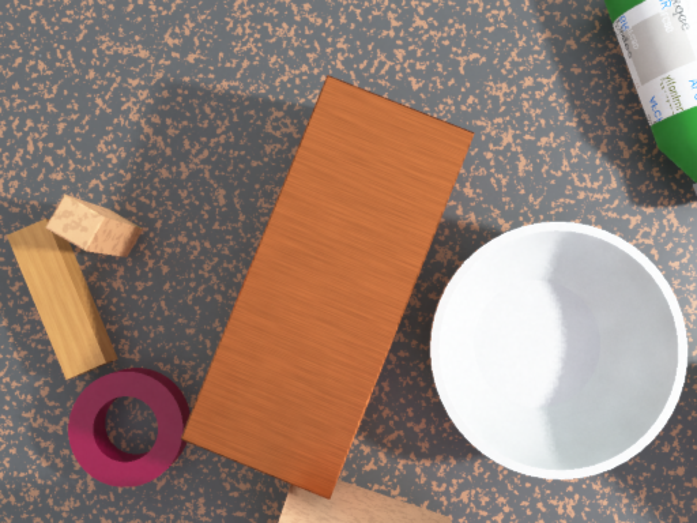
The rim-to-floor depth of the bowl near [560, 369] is 0.042 meters.
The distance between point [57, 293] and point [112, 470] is 0.091 meters.
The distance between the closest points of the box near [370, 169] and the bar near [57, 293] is 0.054 meters.
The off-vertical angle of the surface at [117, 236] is 0°.
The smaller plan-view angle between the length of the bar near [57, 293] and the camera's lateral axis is 67°.
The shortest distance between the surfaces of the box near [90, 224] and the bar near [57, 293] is 0.012 meters.
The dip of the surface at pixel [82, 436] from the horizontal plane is 0°.
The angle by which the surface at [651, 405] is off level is 78°.
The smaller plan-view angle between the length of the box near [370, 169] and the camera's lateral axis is 68°.
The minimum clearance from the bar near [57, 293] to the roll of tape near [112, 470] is 0.006 meters.
